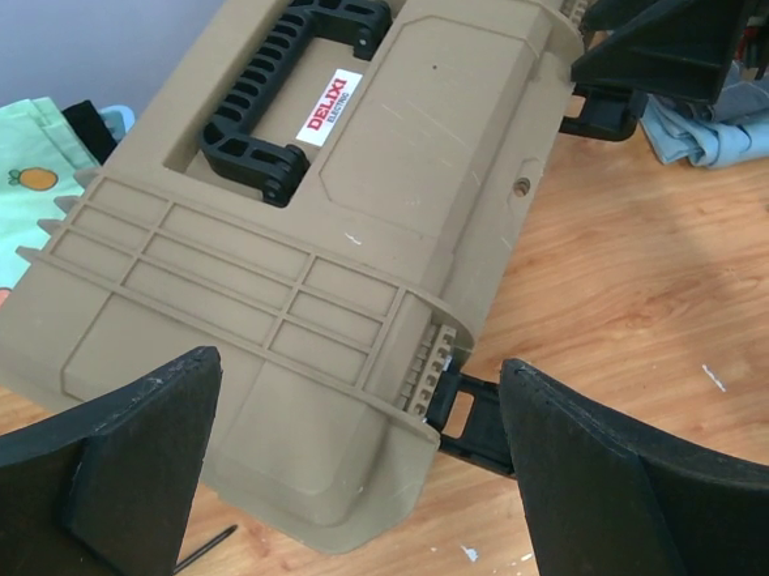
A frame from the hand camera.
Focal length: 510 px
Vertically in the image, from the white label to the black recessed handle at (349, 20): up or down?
up
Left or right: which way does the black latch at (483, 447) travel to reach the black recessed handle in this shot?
left
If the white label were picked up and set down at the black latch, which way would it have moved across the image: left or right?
right
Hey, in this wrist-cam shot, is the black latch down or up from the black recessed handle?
down
